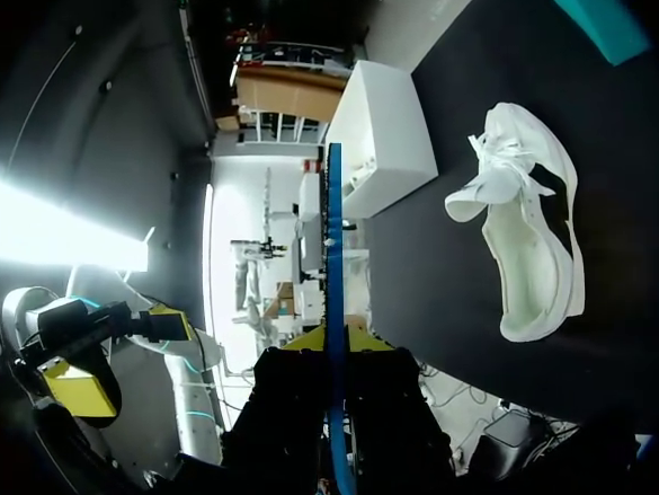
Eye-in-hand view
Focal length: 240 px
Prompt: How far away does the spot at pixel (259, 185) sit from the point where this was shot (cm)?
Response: 491.6 centimeters

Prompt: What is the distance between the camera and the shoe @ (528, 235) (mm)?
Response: 197 millimeters

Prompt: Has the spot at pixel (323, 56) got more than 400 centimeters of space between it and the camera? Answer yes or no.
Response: No

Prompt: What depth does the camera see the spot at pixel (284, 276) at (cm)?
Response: 448.9 centimeters

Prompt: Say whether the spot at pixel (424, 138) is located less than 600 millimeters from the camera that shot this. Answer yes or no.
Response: Yes

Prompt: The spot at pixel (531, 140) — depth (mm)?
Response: 173 millimeters

